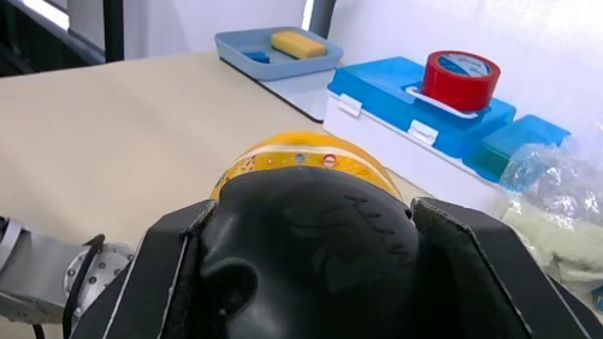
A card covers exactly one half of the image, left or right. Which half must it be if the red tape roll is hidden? right
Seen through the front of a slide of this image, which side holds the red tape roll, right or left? right
